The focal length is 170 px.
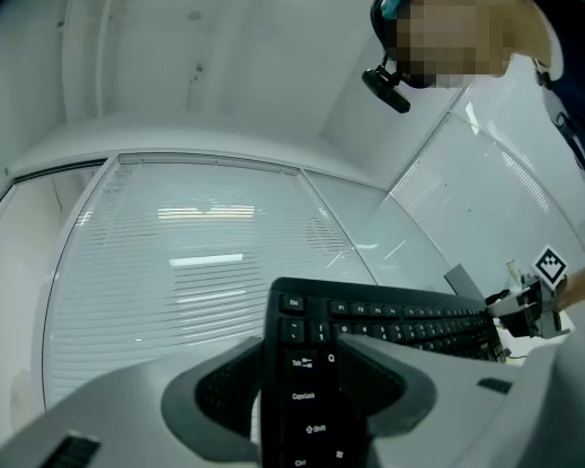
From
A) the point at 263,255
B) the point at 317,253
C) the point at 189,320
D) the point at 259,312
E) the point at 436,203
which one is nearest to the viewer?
the point at 189,320

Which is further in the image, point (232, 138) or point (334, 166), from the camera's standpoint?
point (334, 166)

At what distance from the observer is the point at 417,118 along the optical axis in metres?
1.484

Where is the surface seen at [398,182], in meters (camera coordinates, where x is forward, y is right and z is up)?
(1.806, 1.245, 0.643)

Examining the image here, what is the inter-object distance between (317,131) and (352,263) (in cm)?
233.4

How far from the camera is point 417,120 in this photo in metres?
1.487

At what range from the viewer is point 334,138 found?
8.176ft

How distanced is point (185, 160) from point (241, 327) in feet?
3.235

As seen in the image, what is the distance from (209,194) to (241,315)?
58.6 centimetres

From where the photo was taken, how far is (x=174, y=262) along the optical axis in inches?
18.55

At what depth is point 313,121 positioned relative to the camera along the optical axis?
226.0cm

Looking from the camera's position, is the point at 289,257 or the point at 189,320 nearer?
the point at 189,320

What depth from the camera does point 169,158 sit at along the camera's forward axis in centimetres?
85.0

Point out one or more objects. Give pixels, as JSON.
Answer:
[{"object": "keyboard", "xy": [308, 402]}]

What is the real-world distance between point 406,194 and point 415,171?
27.7cm

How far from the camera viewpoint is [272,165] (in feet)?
3.871

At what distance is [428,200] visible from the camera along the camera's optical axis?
1509 mm

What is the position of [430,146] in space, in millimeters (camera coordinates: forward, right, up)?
(1458, 1468, 1000)
